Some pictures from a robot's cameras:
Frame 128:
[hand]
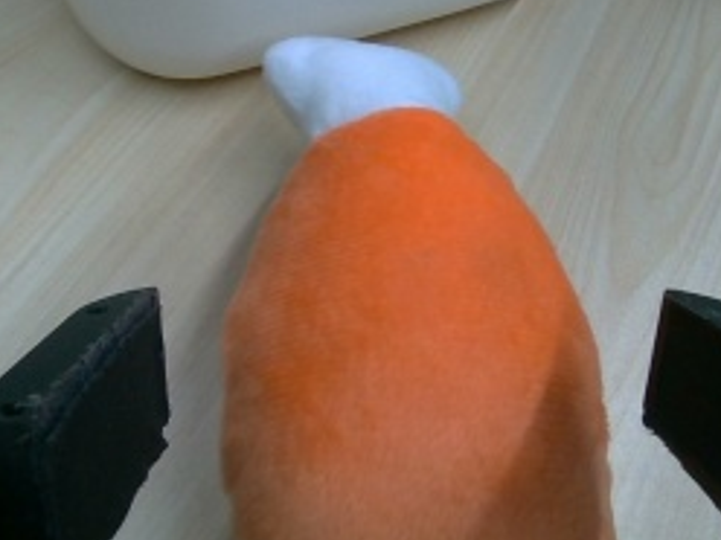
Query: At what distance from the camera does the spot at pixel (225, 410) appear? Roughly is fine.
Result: 12cm
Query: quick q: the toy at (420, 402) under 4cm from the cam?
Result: no
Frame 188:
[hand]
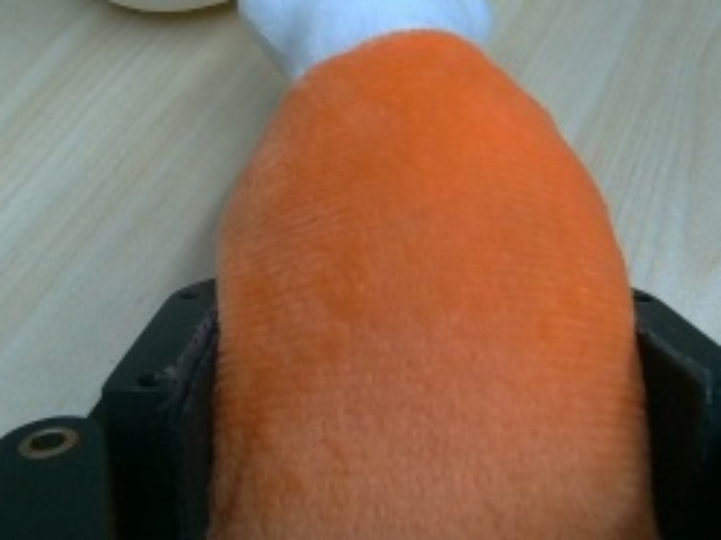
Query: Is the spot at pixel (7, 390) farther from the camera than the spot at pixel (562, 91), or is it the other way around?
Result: the spot at pixel (562, 91)
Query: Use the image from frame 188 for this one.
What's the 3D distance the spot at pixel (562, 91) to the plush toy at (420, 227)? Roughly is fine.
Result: 11cm
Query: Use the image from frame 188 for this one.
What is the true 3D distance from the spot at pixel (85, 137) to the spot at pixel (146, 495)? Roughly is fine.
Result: 10cm
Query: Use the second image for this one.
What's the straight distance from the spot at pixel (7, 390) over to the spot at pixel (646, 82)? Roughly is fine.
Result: 16cm
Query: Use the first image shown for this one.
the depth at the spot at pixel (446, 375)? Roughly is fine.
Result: 10cm
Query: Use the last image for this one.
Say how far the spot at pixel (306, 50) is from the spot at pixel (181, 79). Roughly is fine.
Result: 7cm
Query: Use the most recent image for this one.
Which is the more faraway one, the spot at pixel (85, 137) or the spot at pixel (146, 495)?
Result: the spot at pixel (85, 137)
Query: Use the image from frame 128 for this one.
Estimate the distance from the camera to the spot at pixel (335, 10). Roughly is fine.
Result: 18cm
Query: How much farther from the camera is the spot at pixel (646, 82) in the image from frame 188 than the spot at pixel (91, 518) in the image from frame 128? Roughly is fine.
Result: 9cm
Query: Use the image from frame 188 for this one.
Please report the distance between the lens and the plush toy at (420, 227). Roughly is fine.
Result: 7cm
